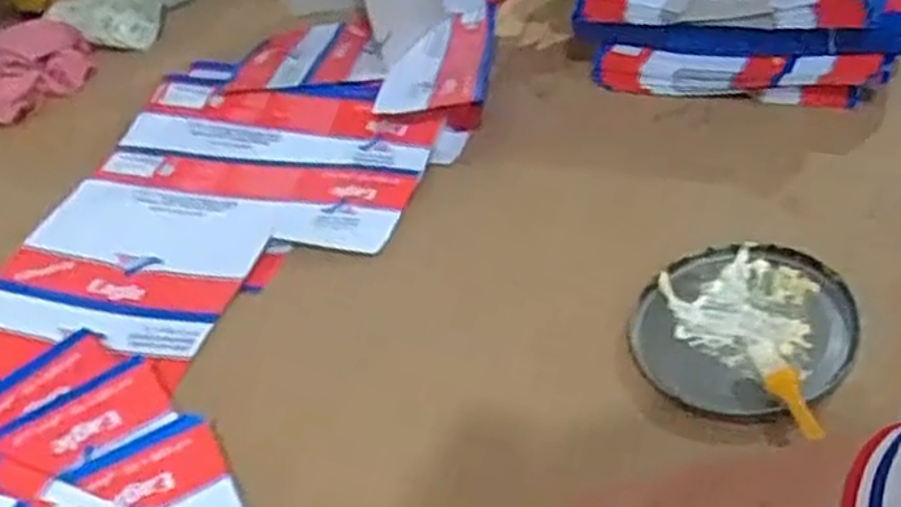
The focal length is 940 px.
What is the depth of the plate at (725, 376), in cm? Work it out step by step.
Endpoints: (627, 332), (860, 332)
Real span: about 18.1 cm
Apparent span = 860 - 627 = 233 px
Distance = focal length * real span / apparent span = 940 * 18.1 / 233 = 73.0 cm
